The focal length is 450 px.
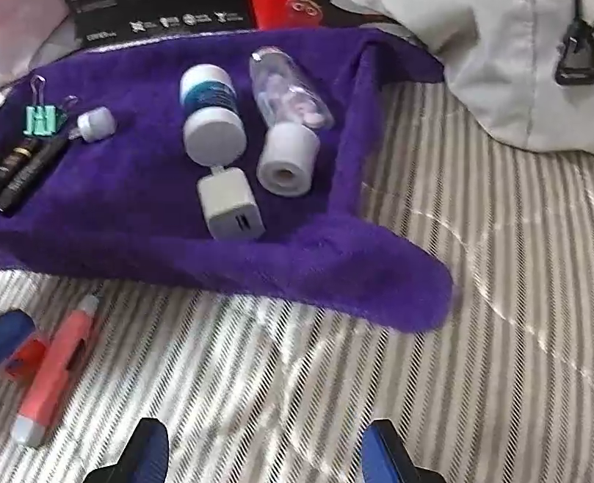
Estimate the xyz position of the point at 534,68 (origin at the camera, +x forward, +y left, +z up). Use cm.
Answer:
(20.9, -12.8, 9.8)

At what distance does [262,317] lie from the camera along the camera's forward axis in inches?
8.33

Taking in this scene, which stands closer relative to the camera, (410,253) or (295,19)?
(410,253)

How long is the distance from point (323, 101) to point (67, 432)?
9.26 inches

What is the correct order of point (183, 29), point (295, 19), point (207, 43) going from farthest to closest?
point (183, 29)
point (295, 19)
point (207, 43)

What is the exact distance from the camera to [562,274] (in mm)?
205

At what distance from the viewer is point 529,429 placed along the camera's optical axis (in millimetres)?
161

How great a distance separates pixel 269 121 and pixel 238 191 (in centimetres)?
7.1

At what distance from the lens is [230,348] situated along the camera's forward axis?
0.671ft

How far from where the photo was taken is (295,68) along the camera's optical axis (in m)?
0.291

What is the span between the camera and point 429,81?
31.4cm

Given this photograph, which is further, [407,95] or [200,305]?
[407,95]

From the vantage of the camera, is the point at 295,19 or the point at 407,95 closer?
the point at 407,95

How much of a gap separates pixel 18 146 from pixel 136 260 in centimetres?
22.4

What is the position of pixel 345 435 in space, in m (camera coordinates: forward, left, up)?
(0.173, -0.021, -0.079)

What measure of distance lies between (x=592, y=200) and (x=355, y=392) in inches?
7.42

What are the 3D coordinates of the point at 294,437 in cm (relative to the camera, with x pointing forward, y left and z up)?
(17.4, 0.1, -8.1)

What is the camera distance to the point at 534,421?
16.3 centimetres

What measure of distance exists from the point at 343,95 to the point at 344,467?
229mm

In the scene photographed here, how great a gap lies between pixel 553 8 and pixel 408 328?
7.20 inches

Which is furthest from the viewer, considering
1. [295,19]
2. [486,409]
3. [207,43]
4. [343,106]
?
[295,19]

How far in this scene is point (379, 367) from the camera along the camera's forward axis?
0.189 meters

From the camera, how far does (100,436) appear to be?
0.601ft
